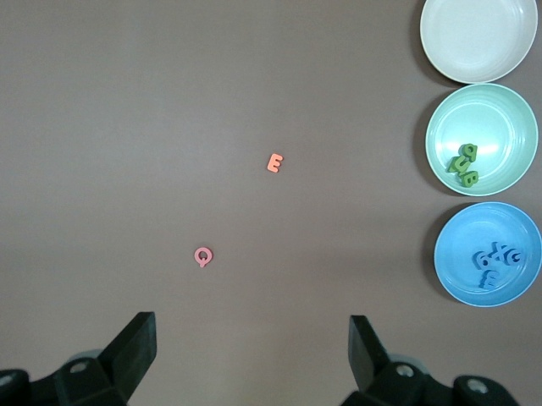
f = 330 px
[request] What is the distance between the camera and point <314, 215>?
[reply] roughly 61.8 cm
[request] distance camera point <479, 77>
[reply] roughly 57.9 cm
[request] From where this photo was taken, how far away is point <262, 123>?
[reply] roughly 60.4 cm
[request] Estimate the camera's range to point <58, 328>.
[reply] roughly 65.0 cm
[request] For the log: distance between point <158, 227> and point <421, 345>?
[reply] roughly 56.0 cm
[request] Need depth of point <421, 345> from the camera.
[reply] roughly 63.9 cm
